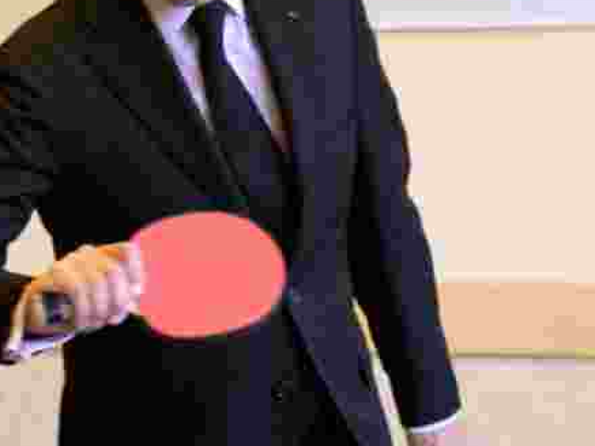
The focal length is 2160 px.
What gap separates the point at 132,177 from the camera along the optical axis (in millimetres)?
2359

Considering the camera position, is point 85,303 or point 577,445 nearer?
point 85,303

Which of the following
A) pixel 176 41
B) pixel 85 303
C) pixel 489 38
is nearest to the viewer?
pixel 85 303

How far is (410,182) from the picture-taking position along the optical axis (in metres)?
3.88

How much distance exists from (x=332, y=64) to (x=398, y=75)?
53.9 inches

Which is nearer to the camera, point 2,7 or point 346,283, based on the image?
point 346,283

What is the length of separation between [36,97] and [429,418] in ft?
2.07

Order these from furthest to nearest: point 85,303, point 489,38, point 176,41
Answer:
point 489,38 → point 176,41 → point 85,303

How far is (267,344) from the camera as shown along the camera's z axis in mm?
2394

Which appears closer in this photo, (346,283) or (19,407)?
(346,283)

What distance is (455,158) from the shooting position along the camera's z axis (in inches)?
152

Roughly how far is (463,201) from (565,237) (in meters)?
0.19

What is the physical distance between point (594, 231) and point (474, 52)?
15.1 inches

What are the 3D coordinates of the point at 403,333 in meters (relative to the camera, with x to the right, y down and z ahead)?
(0.13, 0.13, 2.59)

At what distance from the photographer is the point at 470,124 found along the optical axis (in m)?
3.84

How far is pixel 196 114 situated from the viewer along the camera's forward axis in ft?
7.75

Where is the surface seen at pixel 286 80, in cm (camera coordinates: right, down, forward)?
(-1, -16, 243)

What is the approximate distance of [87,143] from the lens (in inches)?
93.0

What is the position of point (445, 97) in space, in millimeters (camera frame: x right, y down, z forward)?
(265, -225, 3847)

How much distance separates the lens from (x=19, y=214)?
7.58 feet

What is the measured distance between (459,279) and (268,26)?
58.6 inches

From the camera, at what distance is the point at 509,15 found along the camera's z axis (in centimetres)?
379

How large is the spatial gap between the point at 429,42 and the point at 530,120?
0.75 feet
